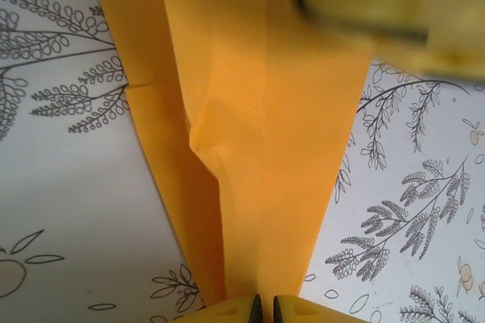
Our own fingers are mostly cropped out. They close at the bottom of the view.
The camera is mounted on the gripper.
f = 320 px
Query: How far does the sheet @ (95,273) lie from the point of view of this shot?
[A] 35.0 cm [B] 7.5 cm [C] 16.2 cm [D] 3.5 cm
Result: B
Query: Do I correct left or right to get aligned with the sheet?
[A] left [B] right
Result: A
